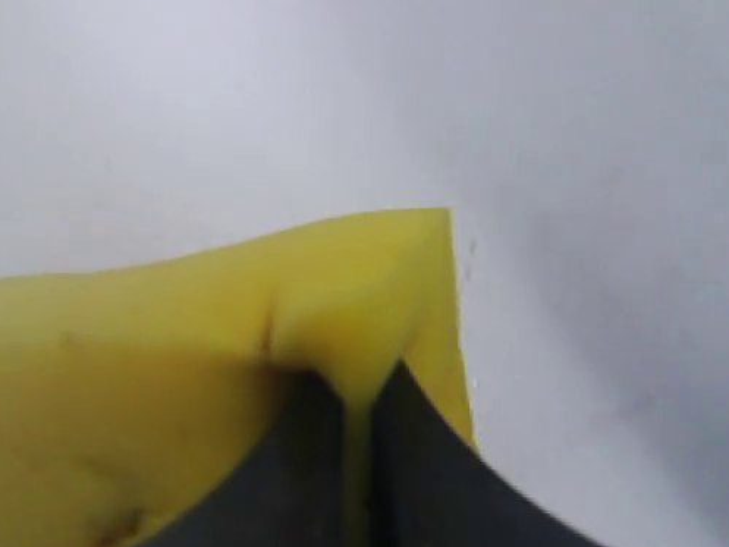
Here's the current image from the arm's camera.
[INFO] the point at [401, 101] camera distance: 24 centimeters.
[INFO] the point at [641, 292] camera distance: 25 centimeters.
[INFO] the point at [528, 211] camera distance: 25 centimeters.
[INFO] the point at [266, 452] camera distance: 9 centimeters.
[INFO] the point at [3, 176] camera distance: 20 centimeters.
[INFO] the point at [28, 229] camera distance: 20 centimeters.
